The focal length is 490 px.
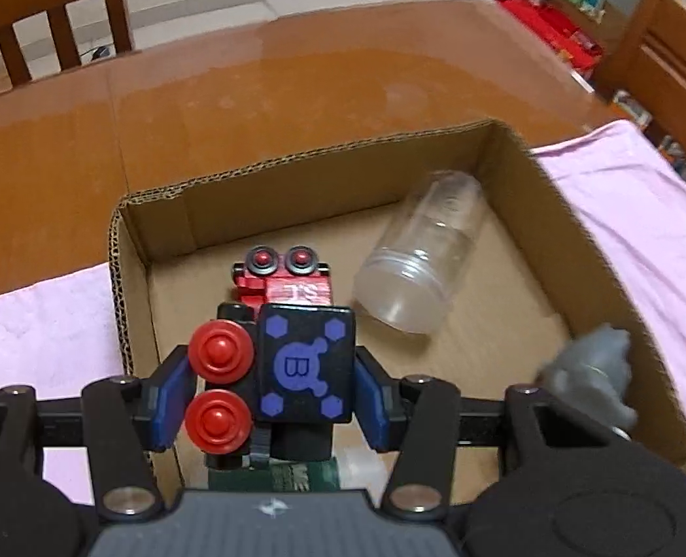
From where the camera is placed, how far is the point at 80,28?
1570 millimetres

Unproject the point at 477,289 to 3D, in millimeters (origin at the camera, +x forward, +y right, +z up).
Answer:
(301, 85, -8)

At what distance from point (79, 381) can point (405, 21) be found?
18.71 inches

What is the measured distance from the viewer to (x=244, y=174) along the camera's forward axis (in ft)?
0.837

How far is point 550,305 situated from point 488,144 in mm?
114

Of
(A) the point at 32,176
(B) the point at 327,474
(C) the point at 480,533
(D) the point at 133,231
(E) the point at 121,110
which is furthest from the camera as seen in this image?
(E) the point at 121,110

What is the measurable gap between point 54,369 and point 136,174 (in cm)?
16.0

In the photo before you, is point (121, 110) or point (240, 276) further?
point (121, 110)

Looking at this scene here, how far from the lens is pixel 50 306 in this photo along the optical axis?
27.0 cm

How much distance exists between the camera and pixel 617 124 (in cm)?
42.3

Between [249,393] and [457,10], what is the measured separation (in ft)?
1.798

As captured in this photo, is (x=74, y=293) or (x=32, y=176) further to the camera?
(x=32, y=176)

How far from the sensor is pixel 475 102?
0.419 meters

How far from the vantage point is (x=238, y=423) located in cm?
12.7

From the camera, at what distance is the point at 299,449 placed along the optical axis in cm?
13.6

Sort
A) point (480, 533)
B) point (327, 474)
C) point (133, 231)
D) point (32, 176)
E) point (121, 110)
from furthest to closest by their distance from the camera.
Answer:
point (121, 110), point (32, 176), point (133, 231), point (327, 474), point (480, 533)

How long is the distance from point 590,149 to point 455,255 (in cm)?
25.0

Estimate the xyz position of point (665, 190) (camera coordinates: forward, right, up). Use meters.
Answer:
(0.383, 0.310, 0.074)

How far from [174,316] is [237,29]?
0.331 metres

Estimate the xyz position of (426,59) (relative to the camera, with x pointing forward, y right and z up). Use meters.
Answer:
(0.447, 0.088, 0.215)

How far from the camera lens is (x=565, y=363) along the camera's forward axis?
217 millimetres

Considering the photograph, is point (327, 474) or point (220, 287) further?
point (220, 287)

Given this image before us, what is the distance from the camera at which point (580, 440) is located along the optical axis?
0.268 ft
